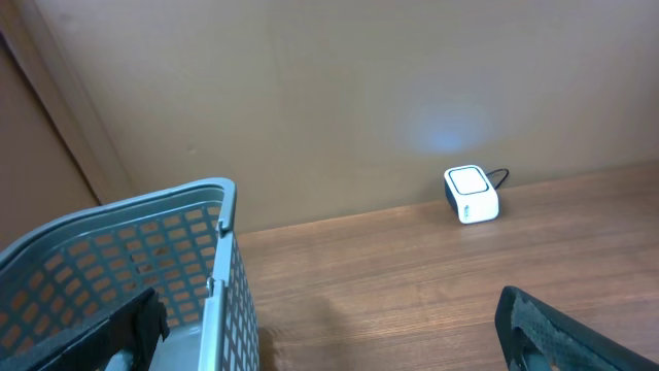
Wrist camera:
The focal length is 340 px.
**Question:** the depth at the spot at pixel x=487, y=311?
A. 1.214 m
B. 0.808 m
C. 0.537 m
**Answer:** C. 0.537 m

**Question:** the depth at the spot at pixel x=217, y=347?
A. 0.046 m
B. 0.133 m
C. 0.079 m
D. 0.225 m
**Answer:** D. 0.225 m

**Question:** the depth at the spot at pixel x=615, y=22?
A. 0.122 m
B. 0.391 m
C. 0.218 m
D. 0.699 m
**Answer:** D. 0.699 m

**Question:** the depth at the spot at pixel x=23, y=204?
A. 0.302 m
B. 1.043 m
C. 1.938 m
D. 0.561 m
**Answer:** D. 0.561 m

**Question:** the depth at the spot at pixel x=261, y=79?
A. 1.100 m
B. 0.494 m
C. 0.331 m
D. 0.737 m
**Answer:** D. 0.737 m

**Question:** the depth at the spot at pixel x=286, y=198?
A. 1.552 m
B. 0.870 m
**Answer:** B. 0.870 m

